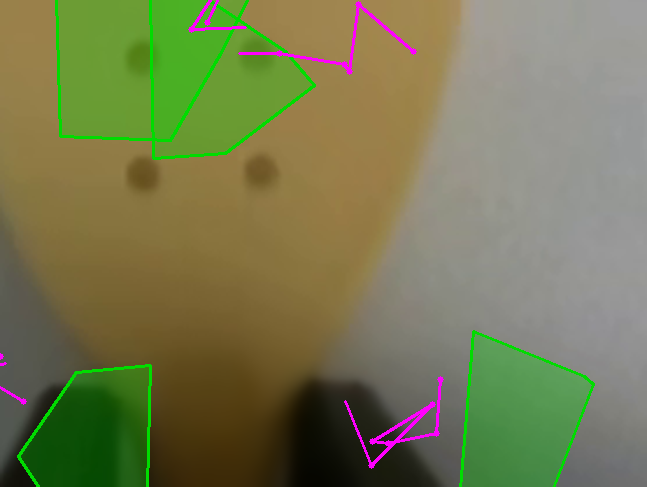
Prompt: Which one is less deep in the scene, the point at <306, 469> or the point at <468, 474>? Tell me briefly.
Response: I'd say the point at <306, 469>.

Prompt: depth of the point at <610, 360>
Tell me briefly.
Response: Roughly 13.7 centimeters from the viewpoint.

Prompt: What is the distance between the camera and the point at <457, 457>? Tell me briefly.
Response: I'd say 13.6 centimeters.

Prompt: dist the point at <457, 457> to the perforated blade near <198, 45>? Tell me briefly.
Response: The distance is about 4.7 centimeters.

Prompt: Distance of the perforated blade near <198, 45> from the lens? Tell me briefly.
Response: About 11.8 centimeters.

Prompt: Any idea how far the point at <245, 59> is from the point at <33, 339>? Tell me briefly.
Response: roughly 3.5 centimeters

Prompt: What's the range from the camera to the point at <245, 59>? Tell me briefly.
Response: The point at <245, 59> sits about 11.9 centimeters away.

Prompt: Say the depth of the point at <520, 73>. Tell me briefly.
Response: It's 13.4 centimeters away.

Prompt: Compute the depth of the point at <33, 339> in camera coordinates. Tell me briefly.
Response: Estimated at 13.2 centimeters.

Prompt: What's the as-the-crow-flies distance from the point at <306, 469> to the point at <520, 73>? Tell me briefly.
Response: Close to 4.6 centimeters.

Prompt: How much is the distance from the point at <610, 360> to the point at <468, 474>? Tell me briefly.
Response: About 1.7 centimeters, straight-line.

